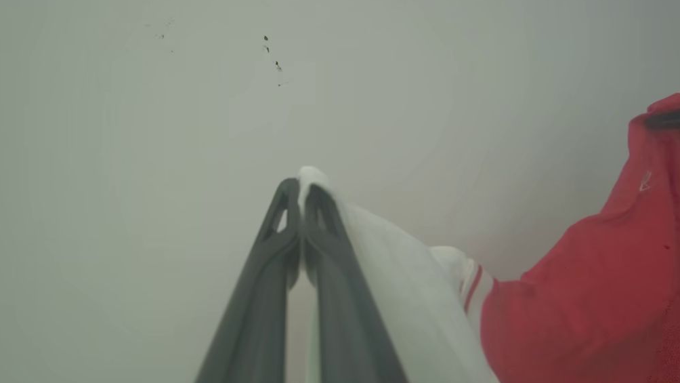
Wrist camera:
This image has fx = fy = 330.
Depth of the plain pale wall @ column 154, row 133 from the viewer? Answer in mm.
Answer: 340 millimetres
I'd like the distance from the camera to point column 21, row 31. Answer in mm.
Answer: 293 millimetres
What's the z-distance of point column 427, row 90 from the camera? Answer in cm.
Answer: 46.9 centimetres
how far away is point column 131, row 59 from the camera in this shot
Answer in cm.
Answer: 32.4 centimetres
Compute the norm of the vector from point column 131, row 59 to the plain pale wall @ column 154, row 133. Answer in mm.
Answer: 83 millimetres
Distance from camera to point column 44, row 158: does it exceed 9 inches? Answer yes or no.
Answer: yes
